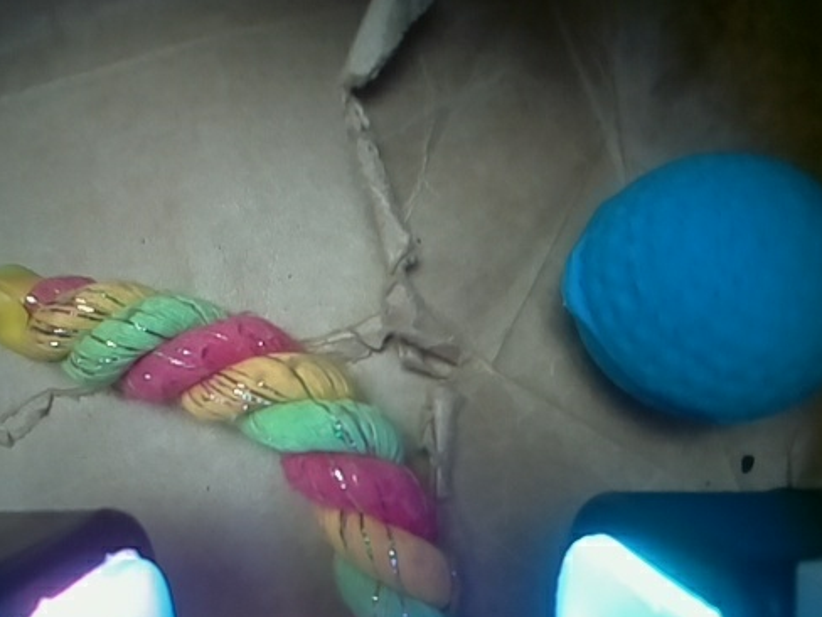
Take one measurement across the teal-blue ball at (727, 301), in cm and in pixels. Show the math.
True size: about 3.8 cm
Opposite edges: (661, 167), (781, 408)
Size in the image = sqrt((781 - 661)^2 + (408 - 167)^2) = 269 px
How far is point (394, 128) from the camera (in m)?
0.099
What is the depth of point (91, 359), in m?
0.080
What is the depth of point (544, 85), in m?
0.100
